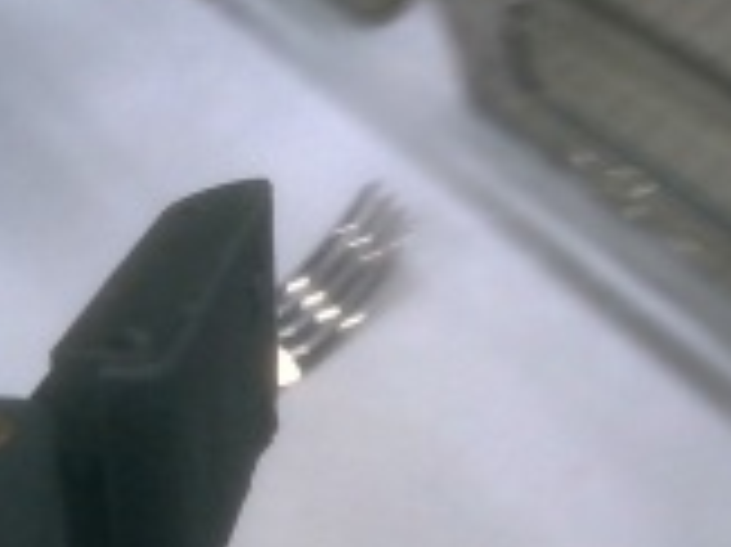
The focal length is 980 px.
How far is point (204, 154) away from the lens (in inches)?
11.03

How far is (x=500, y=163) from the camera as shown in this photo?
9.93 inches

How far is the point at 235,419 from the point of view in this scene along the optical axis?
83mm

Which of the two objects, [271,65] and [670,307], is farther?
[271,65]

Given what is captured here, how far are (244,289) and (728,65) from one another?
0.652ft

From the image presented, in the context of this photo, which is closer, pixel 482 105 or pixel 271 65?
pixel 482 105

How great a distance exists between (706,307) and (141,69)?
0.183 metres

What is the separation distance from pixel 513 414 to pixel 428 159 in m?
0.075

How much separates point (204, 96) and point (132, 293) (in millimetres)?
223

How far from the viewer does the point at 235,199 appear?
0.091 m

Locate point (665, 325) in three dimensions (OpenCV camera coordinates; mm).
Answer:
(69, 12, 221)

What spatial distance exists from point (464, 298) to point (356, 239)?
3.3 centimetres

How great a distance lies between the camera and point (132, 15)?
1.031 feet

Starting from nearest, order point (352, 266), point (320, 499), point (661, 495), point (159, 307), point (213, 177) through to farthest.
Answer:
1. point (159, 307)
2. point (661, 495)
3. point (320, 499)
4. point (352, 266)
5. point (213, 177)

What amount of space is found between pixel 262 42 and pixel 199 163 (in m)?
0.045

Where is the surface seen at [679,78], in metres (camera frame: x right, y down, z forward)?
(0.055, -0.034, 0.165)

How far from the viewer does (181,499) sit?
0.071 meters

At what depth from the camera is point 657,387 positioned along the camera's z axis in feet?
0.707

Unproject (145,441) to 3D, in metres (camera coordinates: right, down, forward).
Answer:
(-0.015, 0.011, 0.068)

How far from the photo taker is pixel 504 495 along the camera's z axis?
0.215 metres

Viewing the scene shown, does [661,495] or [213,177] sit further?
[213,177]

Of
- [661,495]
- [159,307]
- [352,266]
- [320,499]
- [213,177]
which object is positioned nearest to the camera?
[159,307]

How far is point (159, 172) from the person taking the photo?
0.282 meters
